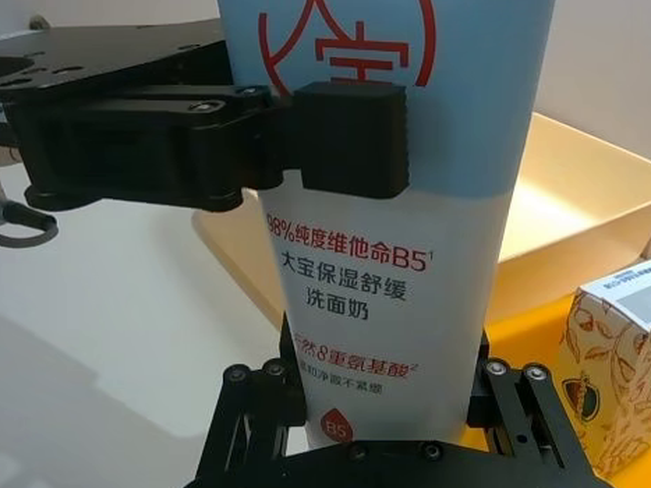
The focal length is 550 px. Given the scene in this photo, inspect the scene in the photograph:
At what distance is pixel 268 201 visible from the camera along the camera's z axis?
116 millimetres

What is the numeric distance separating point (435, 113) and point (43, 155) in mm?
70

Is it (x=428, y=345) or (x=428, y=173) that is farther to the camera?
(x=428, y=345)

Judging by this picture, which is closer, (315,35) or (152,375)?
(315,35)

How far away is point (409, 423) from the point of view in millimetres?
140

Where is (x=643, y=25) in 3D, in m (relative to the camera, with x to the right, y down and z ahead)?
(0.265, -0.182, 0.435)

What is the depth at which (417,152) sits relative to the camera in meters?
0.10

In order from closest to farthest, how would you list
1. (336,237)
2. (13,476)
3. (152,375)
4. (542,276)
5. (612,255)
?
1. (336,237)
2. (13,476)
3. (152,375)
4. (542,276)
5. (612,255)

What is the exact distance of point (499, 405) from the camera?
0.14m

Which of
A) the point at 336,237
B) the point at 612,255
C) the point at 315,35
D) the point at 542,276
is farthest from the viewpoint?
the point at 612,255

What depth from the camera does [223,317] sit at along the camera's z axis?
354 mm

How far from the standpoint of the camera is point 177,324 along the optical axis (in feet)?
1.13

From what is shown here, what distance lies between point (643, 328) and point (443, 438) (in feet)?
0.39

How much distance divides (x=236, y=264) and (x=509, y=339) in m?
0.20

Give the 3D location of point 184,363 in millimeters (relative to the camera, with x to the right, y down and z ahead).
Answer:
(-80, 68, 318)

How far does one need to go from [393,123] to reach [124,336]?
28.7cm

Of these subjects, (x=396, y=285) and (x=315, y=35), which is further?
(x=396, y=285)

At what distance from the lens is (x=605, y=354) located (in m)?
0.23

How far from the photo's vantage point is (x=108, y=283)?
37.2 cm

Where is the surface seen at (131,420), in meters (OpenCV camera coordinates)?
(-0.097, 0.089, 0.283)

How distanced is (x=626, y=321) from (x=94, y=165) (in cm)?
20.8

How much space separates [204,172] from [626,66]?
480 millimetres

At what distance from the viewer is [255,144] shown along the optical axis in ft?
0.32
